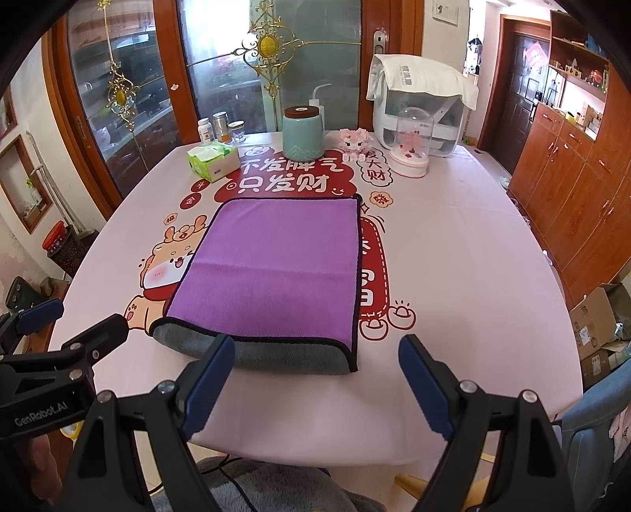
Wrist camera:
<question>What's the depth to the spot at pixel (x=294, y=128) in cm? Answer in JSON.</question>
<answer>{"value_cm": 51.3}</answer>
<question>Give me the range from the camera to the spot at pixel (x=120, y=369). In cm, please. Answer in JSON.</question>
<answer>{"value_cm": 27.0}</answer>
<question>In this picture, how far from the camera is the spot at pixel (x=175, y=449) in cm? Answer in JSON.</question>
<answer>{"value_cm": 4.7}</answer>
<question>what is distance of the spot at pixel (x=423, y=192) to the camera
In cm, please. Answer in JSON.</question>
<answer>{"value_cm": 50.2}</answer>
